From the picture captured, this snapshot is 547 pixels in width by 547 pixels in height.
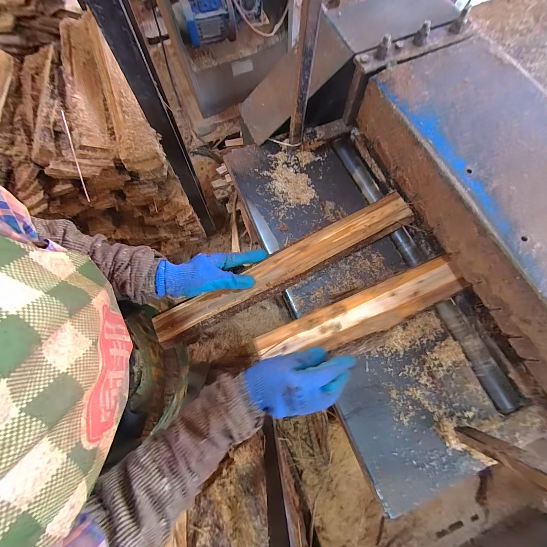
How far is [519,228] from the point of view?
319 mm

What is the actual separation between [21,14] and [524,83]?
9.089 ft

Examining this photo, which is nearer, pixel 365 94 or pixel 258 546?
pixel 365 94

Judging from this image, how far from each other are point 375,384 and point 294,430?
3.064 feet

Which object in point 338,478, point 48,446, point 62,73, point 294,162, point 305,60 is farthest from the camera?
point 338,478

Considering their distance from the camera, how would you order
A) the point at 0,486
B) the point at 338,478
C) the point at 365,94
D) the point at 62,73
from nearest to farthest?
1. the point at 0,486
2. the point at 365,94
3. the point at 62,73
4. the point at 338,478

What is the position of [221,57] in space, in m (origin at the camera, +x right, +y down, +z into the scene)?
(-0.280, -1.174, 1.274)

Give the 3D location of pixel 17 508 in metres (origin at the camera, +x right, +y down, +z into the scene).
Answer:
(-0.163, 0.150, 0.150)

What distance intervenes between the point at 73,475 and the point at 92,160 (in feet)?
2.17

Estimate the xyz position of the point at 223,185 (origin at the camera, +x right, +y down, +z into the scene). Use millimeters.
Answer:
(-285, -499, 1330)

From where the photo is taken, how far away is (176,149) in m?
0.69

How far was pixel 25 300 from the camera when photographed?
0.570 ft

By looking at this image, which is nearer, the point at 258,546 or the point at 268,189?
the point at 268,189

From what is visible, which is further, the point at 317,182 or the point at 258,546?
the point at 258,546

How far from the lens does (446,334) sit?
399mm

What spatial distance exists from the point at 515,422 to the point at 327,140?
23.74 inches

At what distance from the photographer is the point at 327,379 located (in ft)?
1.06

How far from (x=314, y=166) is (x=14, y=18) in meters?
2.60

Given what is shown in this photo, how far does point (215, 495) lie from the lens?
587 mm

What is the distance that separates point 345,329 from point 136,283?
334mm

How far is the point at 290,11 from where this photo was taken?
1.03m

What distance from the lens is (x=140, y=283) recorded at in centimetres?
35.1

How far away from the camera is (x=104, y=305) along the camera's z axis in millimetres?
252
